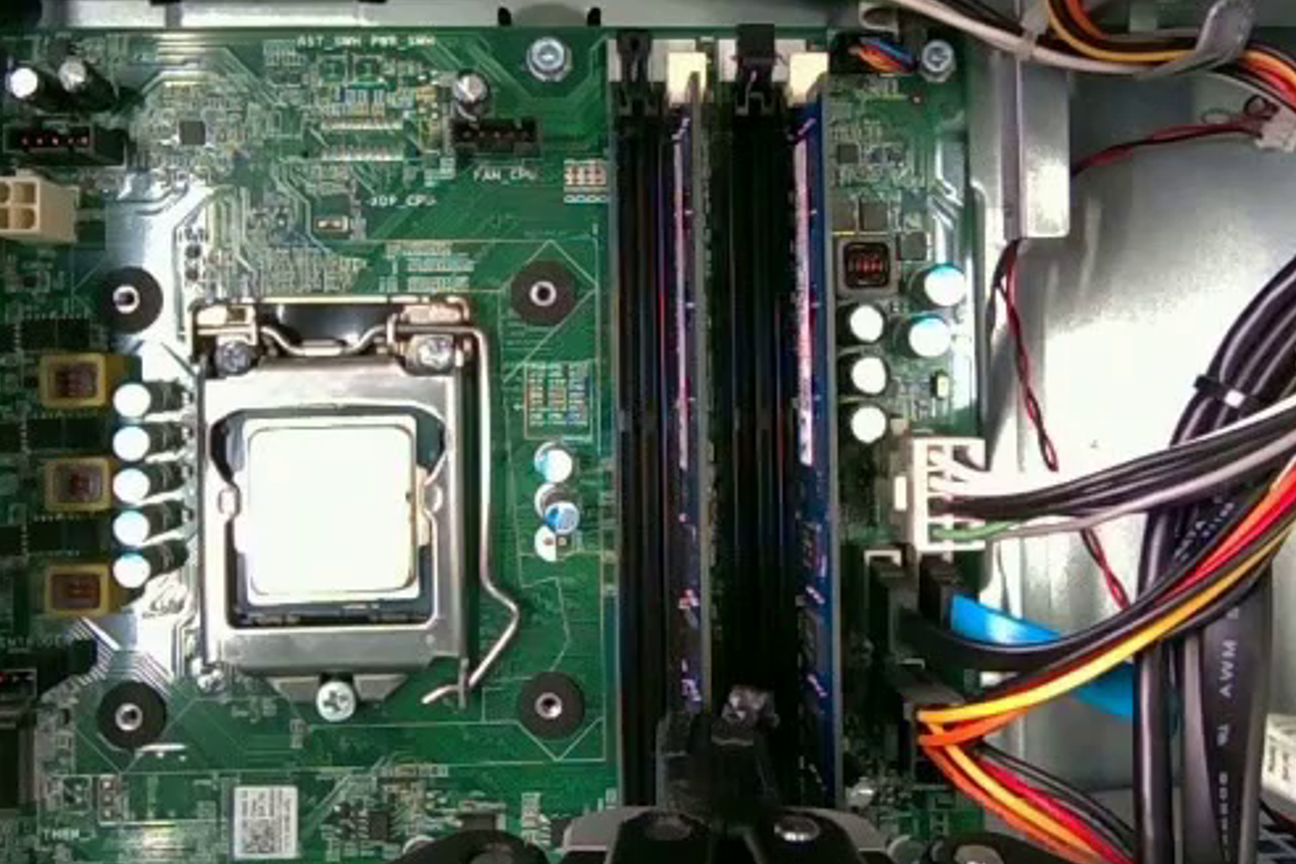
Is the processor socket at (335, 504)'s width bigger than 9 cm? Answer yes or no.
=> No.
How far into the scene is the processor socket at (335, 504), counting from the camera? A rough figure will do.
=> Around 0.18 m.
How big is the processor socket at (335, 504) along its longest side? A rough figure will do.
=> Around 0.07 m.
